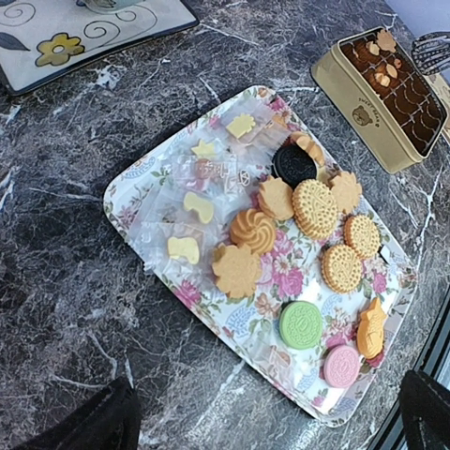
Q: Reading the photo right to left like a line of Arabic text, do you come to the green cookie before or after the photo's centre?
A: before
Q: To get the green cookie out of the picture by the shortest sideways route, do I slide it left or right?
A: right
